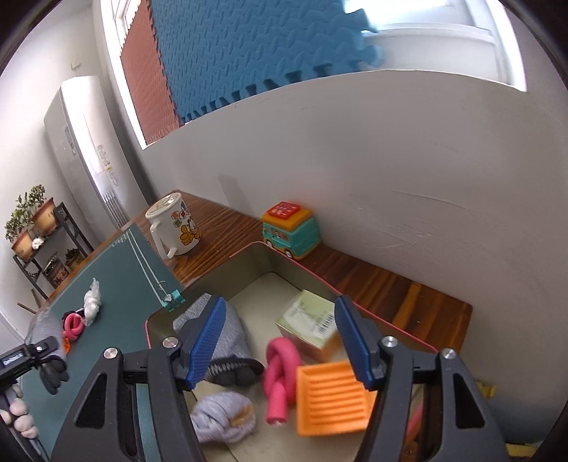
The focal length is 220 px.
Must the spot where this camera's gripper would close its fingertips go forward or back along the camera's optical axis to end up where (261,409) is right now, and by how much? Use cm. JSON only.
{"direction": "forward", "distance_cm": 2.8}

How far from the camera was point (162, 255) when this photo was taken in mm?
374

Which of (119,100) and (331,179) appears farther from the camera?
(119,100)

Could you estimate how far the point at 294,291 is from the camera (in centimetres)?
26.3

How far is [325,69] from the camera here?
18.1 centimetres

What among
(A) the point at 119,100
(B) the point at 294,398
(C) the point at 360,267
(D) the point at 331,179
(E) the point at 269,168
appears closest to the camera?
(B) the point at 294,398

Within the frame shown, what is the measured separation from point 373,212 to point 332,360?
0.517 feet

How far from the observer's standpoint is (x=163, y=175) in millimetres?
879

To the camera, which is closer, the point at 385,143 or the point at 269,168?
the point at 385,143

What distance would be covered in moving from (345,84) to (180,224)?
0.351 meters

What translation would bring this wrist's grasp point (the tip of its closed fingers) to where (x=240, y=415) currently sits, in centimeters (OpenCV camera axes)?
(-3.3, 10.5, 0.5)

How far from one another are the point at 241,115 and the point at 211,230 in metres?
0.251

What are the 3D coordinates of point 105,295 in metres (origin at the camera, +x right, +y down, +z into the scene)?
(-0.398, 0.123, 0.370)

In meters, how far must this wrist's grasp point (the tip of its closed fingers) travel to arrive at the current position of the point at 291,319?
0.063

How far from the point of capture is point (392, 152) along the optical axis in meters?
0.162

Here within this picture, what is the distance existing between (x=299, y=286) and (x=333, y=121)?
187 mm

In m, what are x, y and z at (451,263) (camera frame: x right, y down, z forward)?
(0.176, 0.022, 0.170)

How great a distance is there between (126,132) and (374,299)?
1.668 metres

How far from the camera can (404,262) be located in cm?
22.3

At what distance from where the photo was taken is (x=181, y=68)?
0.349 m

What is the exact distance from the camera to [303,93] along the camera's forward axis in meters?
0.186

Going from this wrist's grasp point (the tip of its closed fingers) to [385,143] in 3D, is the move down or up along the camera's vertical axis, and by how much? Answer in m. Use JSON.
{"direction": "up", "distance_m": 0.124}

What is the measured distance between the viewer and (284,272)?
0.266 m

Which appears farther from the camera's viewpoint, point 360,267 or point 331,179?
point 360,267

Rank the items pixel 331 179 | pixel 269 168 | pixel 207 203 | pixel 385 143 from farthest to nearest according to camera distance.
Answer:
pixel 207 203 > pixel 269 168 > pixel 331 179 > pixel 385 143

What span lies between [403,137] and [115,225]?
1509mm

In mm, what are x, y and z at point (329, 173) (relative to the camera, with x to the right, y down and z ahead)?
(57, -78, 235)
